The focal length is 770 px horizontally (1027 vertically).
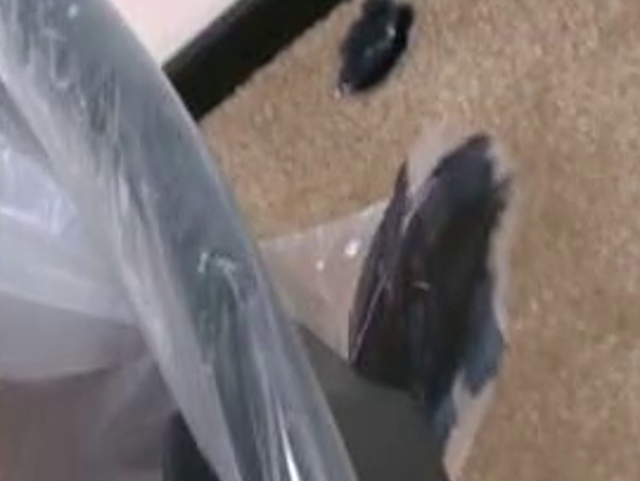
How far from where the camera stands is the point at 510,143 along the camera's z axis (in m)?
0.485

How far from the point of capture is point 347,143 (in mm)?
535

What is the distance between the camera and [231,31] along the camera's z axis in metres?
0.553

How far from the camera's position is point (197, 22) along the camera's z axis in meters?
0.547

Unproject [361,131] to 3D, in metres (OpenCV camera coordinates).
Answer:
(0.025, -0.053, 0.533)

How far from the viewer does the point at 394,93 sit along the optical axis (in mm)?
531

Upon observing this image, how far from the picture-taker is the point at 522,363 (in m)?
0.441

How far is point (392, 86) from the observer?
1.750ft

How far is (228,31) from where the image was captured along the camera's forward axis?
21.74 inches

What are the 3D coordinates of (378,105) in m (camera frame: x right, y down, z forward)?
(0.035, -0.065, 0.534)

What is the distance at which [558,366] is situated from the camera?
0.433 m
